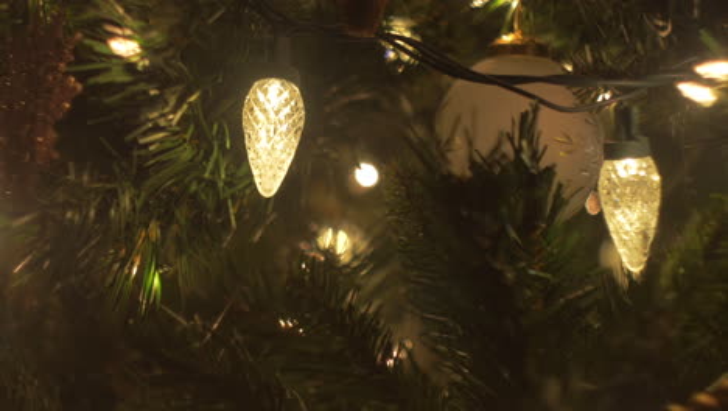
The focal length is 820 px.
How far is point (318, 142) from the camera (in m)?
0.331
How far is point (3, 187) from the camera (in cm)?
25.1
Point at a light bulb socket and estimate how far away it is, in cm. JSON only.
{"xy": [626, 136], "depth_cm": 24.9}
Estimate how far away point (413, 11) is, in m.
0.320
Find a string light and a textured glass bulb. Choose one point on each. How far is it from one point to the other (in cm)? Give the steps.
String light: at (630, 193), depth ≈ 24.8 cm
Textured glass bulb: at (273, 129), depth ≈ 25.1 cm
Offset in the image plane ≈ 11.0 cm
Depth offset = 25.1 − 24.8 = 0.3 cm
Straight-line distance = √(offset in the image plane² + depth offset²) = √(11.0² + 0.3²) = 11.0 cm
